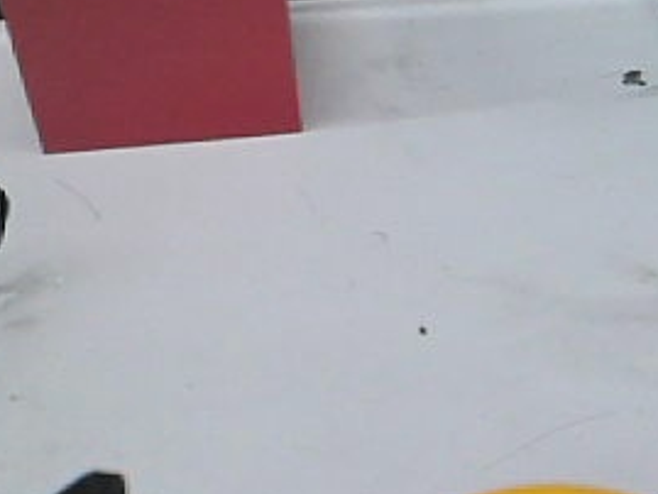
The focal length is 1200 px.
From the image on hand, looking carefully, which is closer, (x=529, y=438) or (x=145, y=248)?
(x=529, y=438)

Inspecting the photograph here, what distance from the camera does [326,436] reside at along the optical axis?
21.1 centimetres

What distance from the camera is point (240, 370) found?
22.6cm

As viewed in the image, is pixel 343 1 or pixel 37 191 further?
pixel 343 1

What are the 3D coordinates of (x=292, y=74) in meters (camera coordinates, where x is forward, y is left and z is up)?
(0.280, 0.008, 0.039)

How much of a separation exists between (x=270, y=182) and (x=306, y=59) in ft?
0.178

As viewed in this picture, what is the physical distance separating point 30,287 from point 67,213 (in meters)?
0.025

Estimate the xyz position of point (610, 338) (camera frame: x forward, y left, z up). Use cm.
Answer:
(22.6, -5.4, -1.8)

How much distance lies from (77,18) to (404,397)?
0.114 meters

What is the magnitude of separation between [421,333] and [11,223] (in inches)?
3.75

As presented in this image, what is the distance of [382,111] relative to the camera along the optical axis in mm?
296

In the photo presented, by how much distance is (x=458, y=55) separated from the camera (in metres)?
0.314

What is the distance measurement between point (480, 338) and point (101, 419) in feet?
0.232

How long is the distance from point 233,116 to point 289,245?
45 mm

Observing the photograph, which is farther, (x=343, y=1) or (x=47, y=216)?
(x=343, y=1)

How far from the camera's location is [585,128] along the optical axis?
28.4cm

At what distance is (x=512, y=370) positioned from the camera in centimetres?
22.0

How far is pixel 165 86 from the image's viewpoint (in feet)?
0.920

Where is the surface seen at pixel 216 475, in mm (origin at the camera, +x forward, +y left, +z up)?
(207, 19, -39)

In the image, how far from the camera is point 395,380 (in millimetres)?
221

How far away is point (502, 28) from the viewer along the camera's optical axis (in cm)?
32.4

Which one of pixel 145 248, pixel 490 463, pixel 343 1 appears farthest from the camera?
pixel 343 1

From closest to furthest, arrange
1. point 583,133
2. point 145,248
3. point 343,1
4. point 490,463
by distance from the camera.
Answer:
point 490,463 < point 145,248 < point 583,133 < point 343,1
